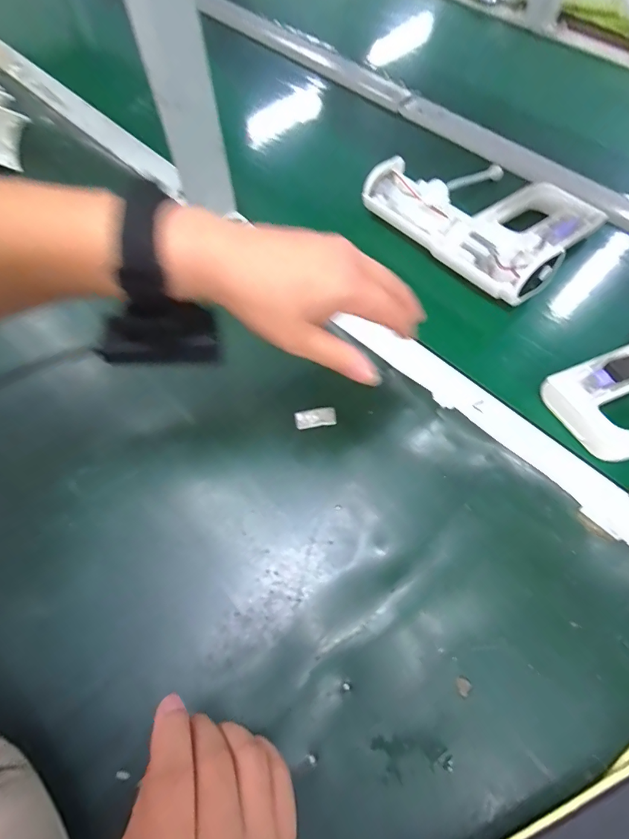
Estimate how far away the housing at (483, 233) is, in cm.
46.0
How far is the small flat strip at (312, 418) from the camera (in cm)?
36.8
